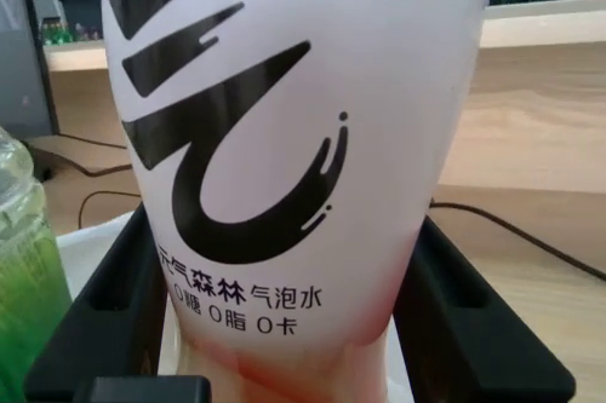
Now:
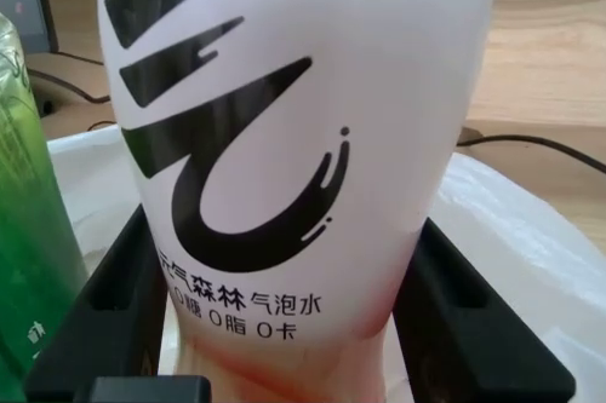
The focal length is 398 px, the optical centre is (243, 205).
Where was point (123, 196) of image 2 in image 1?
hidden
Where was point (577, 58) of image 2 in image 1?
[504, 134]
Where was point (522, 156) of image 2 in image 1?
[462, 221]
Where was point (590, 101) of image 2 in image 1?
[520, 168]
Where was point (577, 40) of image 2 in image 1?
[502, 120]
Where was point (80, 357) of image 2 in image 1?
on the gripper
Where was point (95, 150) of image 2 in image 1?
[94, 241]
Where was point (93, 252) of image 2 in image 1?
hidden
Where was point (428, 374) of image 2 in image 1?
on the gripper
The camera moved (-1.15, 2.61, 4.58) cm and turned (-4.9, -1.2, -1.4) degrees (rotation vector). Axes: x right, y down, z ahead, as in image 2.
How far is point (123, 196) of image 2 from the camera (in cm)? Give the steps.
Match in image 1: hidden, so can't triangulate
Estimated depth ≈ 20.7 cm
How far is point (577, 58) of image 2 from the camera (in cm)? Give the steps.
Match in image 1: (504, 134)
Lens distortion: too large to triangulate
Estimated depth ≈ 31.8 cm
